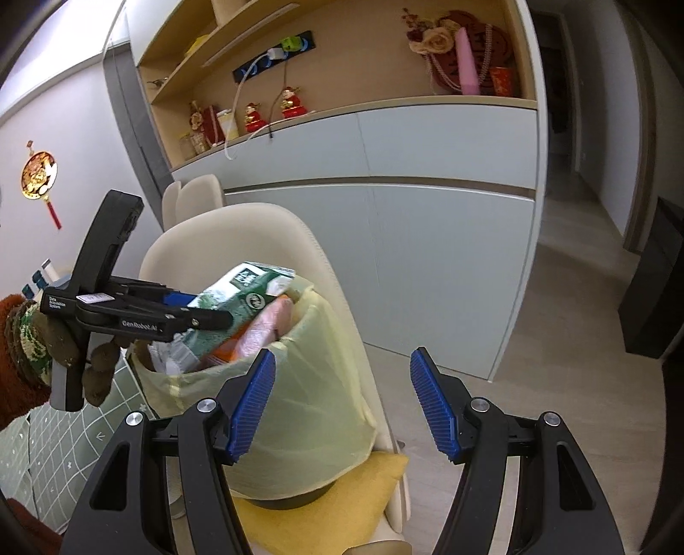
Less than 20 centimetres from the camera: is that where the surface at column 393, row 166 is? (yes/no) no
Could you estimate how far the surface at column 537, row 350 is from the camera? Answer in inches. 36.2 inches
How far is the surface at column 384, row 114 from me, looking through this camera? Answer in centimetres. 50.8 centimetres
